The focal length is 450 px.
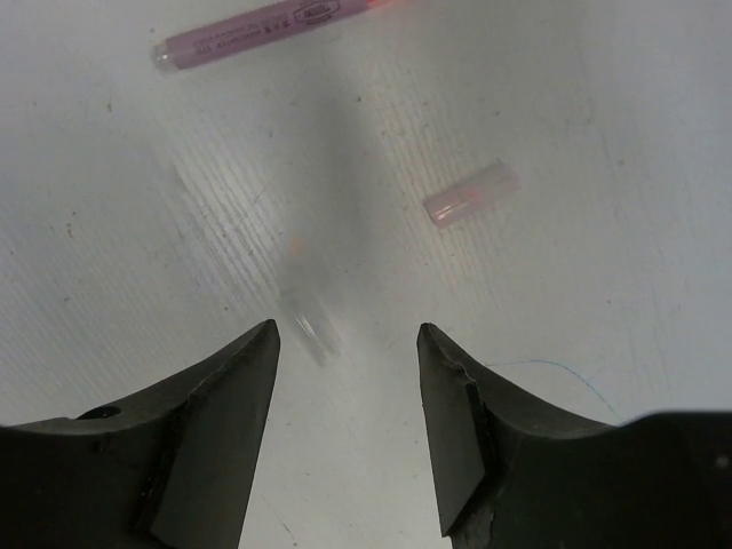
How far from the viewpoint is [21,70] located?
171 millimetres

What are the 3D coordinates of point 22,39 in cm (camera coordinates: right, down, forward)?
(-13.0, -9.1, 16.8)

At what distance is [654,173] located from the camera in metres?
0.200

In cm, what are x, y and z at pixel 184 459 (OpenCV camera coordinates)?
(-3.0, 2.9, 7.4)

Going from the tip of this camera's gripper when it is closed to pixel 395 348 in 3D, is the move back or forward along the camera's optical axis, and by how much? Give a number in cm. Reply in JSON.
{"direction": "forward", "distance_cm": 7.3}

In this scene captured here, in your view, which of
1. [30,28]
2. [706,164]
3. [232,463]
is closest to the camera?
[232,463]

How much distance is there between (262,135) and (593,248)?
15.9cm

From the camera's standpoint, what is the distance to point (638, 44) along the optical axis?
0.181 m

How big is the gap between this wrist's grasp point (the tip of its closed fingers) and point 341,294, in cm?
6.2

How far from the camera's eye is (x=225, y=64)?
174 millimetres

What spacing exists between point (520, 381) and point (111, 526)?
0.688 feet

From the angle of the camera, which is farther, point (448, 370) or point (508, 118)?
point (508, 118)

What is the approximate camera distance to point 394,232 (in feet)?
0.663

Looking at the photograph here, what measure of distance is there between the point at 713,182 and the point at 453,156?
0.122 metres

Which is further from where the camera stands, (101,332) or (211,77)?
(101,332)

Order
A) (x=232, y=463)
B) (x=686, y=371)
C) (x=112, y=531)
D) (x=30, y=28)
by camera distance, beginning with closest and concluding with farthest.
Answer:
(x=112, y=531) → (x=232, y=463) → (x=30, y=28) → (x=686, y=371)

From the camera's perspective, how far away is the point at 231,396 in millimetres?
98

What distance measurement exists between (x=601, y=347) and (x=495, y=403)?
177 millimetres

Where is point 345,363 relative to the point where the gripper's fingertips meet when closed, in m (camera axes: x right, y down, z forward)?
(-0.004, 0.024, 0.074)

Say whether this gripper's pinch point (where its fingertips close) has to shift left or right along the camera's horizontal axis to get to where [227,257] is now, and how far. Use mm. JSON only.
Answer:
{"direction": "left", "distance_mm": 56}

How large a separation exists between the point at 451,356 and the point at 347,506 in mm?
185

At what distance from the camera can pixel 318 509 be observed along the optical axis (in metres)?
0.255

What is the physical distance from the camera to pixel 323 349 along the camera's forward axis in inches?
8.67

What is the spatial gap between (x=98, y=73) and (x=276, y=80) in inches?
2.71

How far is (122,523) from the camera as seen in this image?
0.061 metres

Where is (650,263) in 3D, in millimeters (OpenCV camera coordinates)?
(137, -9, 215)
